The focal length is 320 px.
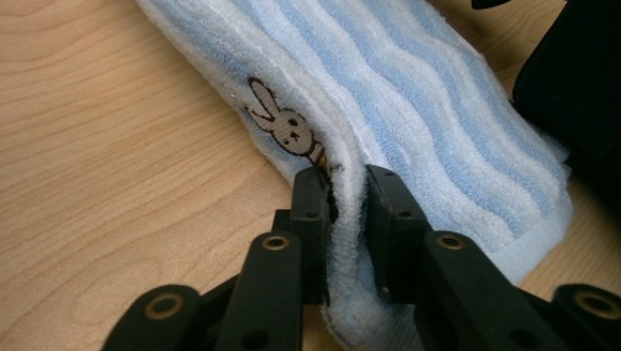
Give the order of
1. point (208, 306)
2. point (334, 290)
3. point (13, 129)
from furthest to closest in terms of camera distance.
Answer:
point (13, 129) > point (334, 290) > point (208, 306)

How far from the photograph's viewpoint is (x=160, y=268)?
9.5 cm

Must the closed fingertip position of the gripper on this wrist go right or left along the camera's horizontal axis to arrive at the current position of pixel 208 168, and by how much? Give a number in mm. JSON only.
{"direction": "left", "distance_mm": 46}

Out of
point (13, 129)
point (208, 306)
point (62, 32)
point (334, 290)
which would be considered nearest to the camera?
point (208, 306)

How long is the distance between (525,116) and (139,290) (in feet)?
0.547

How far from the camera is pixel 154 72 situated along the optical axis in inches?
4.98

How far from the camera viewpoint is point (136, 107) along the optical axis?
11.8 cm

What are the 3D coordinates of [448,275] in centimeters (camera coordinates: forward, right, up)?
(6.0, 2.6, -1.9)

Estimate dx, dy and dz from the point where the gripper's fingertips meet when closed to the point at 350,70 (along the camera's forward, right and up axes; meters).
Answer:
(0.004, 0.005, 0.046)

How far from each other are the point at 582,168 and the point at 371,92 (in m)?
0.106

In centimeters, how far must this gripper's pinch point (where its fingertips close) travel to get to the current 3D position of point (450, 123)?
5.0

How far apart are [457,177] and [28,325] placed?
0.131 metres

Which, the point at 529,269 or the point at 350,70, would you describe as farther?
the point at 350,70

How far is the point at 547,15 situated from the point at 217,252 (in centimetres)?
24.6

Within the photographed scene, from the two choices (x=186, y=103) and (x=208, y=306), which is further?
(x=186, y=103)

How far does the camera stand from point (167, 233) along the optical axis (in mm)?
100

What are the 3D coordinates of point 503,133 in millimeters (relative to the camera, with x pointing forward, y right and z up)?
(121, 74, 16)

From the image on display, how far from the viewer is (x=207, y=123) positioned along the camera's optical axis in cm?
12.0

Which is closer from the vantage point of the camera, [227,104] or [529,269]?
[529,269]

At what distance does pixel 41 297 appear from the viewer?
87 millimetres

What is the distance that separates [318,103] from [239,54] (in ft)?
0.088

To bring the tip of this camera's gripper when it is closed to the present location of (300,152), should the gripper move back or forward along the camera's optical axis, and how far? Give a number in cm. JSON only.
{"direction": "back", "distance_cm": 1.9}

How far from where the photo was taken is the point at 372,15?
13.6 centimetres

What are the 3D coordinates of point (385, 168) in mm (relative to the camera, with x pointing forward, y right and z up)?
(94, 22, 2)

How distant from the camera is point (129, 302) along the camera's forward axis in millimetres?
90

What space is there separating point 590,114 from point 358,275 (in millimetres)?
118

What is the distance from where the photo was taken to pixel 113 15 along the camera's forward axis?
136 mm
